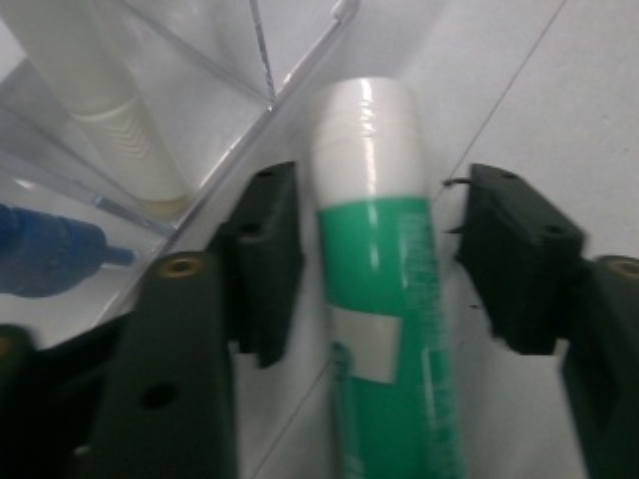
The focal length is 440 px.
Checking: how far is the green marker at (x=380, y=300) from my camera right now? [centimetres] Round it. Just the number.

8

Q: distance between point (x=510, y=238) and the container at (x=230, y=60)? [centimetres] Round it. Just the number.

8

Find the real distance, not the image one, between the green marker at (x=380, y=300) and point (x=124, y=302). [centimetres] Round it. Just the number.

6

the camera and the container at (x=230, y=60) less than 5.2cm apart? Answer yes or no.

no

Identify whichever of point (x=510, y=238) and point (x=254, y=428) lies farther from the camera.

point (x=254, y=428)

I need to know: is point (x=172, y=282) over 3cm from the camera? Answer yes or no.

yes

Of the two, point (x=596, y=344) and point (x=124, y=302), which one is farther back?

point (x=124, y=302)

